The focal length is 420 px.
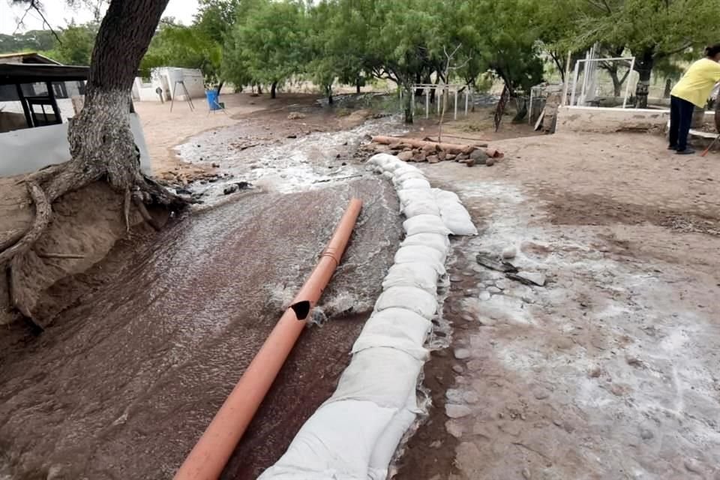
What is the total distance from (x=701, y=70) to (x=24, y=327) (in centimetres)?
874

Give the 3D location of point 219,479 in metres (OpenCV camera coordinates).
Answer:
(-0.70, 1.19, 2.09)

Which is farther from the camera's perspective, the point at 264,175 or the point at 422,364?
the point at 264,175

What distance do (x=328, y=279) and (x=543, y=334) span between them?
1.87 m

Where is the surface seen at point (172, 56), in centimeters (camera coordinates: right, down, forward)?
(-1164, -1136, 2606)

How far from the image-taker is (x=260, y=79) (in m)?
19.1

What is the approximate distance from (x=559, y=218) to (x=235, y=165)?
700cm

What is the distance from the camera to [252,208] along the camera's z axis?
624 centimetres

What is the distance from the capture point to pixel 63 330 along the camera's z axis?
362 centimetres

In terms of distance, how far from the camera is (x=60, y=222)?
4625mm

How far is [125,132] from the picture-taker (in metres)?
5.38

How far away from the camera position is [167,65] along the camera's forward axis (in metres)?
26.9

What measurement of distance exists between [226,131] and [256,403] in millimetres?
13586

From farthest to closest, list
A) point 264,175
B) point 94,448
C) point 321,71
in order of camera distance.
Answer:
point 321,71, point 264,175, point 94,448

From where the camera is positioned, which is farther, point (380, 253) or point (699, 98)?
point (699, 98)

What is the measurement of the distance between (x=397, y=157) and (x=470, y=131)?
520cm

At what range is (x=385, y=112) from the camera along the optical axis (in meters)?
16.8

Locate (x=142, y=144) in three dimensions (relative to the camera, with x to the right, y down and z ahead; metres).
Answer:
(-3.82, -1.68, 7.37)

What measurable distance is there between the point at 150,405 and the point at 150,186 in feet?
12.8

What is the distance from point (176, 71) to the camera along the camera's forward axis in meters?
24.7

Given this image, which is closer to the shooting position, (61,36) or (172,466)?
(172,466)

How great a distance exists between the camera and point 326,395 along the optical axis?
8.55 feet

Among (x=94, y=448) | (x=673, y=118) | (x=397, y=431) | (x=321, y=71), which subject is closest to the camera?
(x=397, y=431)
